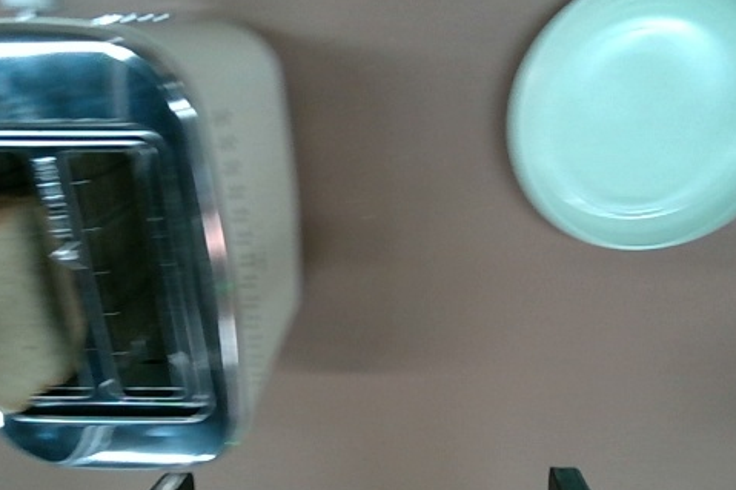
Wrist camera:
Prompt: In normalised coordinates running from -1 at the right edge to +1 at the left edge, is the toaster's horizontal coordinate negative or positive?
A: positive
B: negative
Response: A: positive

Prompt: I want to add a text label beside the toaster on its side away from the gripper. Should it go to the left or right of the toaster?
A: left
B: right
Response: A: left

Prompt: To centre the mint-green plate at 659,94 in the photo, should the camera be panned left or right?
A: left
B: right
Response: B: right

